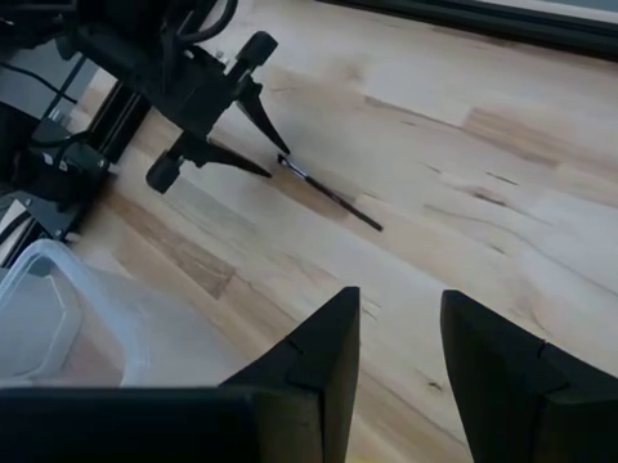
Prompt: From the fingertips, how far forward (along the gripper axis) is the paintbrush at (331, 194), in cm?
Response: About 31.0 centimetres, forward only.

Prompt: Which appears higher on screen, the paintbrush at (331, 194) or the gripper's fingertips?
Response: In the picture, the paintbrush at (331, 194) appears higher than the gripper's fingertips.

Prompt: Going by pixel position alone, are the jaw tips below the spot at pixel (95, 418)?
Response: No.

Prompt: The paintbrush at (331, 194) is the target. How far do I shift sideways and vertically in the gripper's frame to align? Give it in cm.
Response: It's 4.1 centimetres to the left and 5.5 centimetres down in the gripper's frame.

